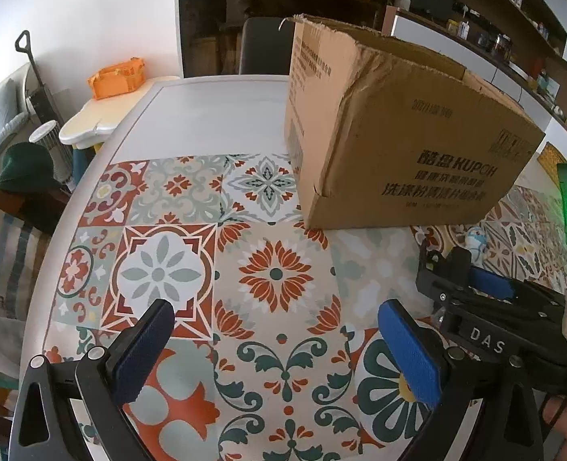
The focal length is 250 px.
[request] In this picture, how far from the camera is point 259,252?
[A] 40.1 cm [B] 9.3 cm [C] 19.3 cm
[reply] C
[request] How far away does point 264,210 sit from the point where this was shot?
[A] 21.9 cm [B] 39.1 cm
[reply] A
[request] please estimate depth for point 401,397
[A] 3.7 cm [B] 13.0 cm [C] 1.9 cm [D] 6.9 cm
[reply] B
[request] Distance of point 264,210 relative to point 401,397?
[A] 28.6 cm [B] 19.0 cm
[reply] B
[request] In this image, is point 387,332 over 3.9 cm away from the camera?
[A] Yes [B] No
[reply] A
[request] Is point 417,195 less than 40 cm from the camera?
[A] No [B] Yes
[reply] B
